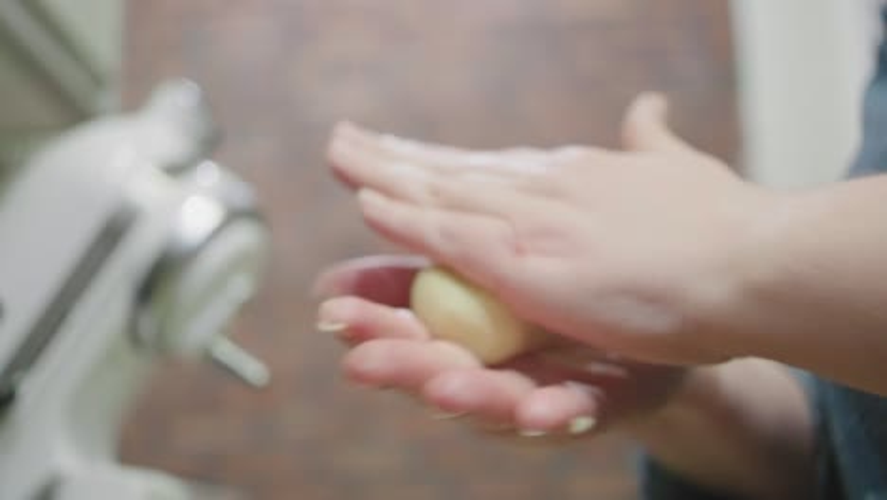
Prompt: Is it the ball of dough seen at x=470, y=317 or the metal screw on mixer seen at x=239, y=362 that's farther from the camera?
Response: metal screw on mixer

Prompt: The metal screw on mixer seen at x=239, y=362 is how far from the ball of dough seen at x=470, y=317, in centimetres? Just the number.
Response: 26.2

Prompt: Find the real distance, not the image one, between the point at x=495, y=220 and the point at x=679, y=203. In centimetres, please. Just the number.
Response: 7.0

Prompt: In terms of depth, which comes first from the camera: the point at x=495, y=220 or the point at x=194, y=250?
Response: point at x=495, y=220

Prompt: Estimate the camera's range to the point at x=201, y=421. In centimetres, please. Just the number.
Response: 98.6

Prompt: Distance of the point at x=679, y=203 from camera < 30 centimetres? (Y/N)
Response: N

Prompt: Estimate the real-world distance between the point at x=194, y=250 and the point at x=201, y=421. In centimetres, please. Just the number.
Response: 36.9

